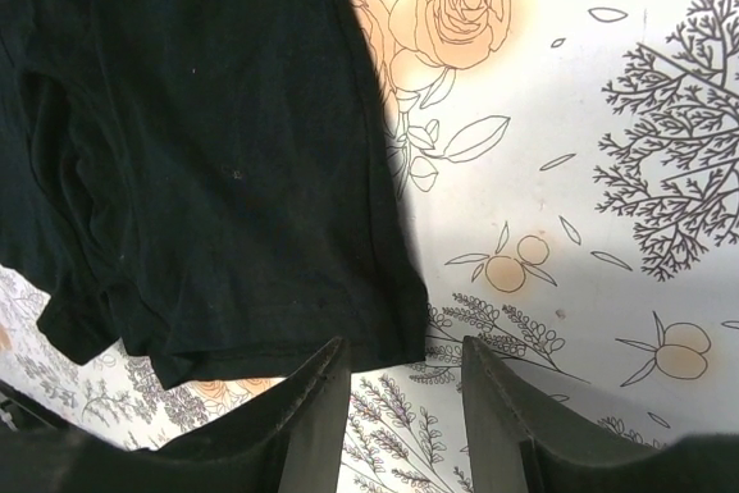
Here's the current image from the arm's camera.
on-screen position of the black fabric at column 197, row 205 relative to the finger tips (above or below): above
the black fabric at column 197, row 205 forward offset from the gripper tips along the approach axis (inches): 2.7
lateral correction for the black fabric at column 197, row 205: left
